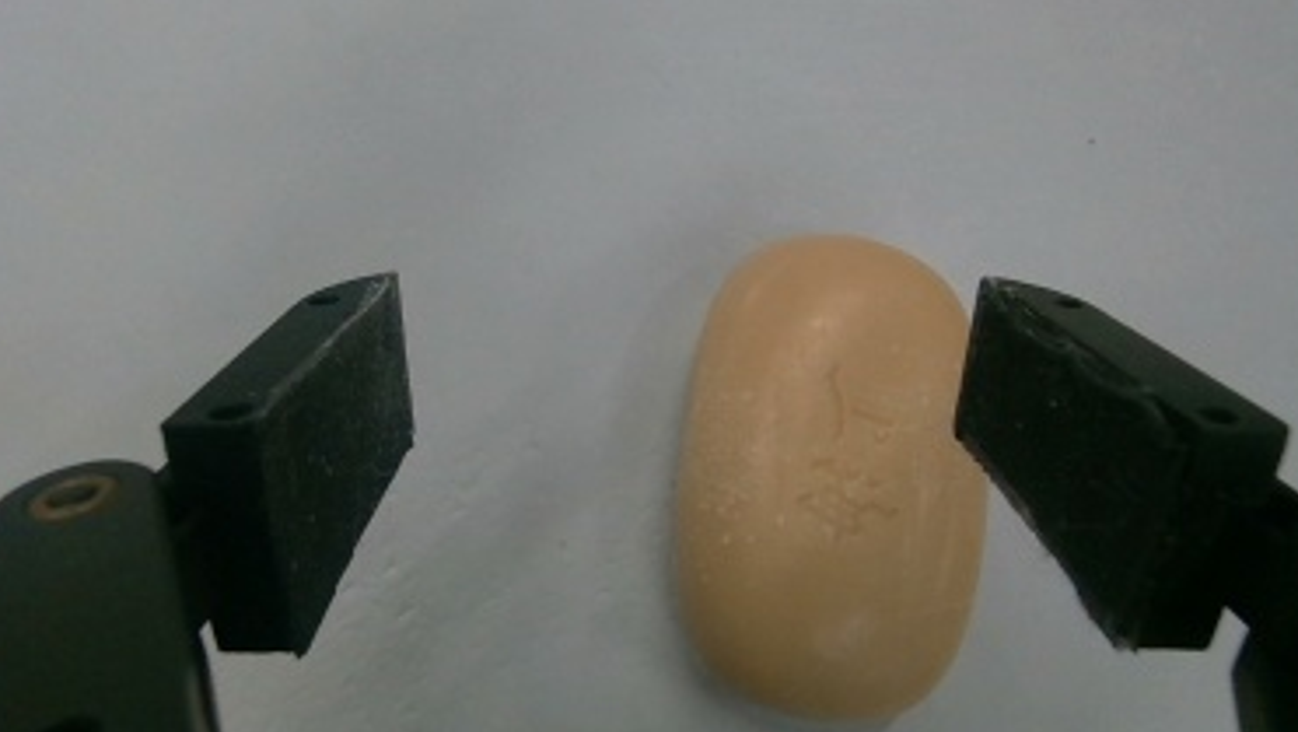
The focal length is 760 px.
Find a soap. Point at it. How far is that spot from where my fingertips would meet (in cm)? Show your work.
Where the fingertips would meet: pixel (670, 307), depth ≈ 10.8 cm
Soap: pixel (834, 481), depth ≈ 13.8 cm
Ahead = object depth - fingertip depth = 13.8 - 10.8 = 3.0 cm
Right of the fingertips ≈ 3.1 cm
Down from the fingertips ≈ 3.0 cm
Straight-line distance = sqrt(ahead^2 + right^2 + down^2) = sqrt(3.0^2 + 3.1^2 + 3.0^2) = 5.3 cm
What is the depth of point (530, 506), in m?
0.16
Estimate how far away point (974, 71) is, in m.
0.19
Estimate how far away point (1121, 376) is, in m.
0.08
